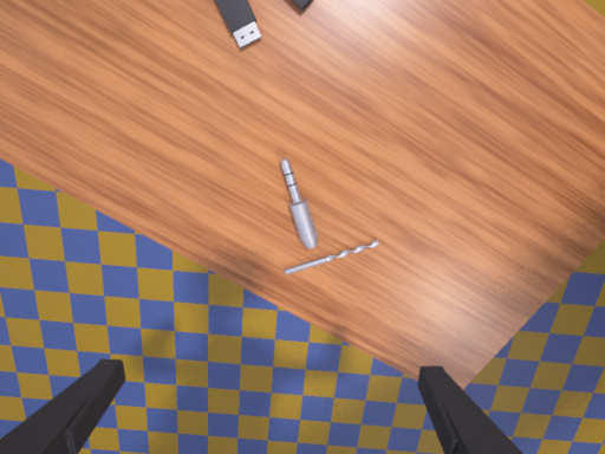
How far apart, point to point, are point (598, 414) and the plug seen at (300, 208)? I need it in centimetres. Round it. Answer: roughly 31 cm
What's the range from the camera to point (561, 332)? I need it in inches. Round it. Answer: roughly 11 in
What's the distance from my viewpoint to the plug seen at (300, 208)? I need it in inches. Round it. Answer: roughly 10 in
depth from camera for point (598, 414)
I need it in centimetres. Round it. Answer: roughly 31 cm
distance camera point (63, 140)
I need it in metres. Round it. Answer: roughly 0.24 m
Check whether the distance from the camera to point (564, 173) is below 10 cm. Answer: no
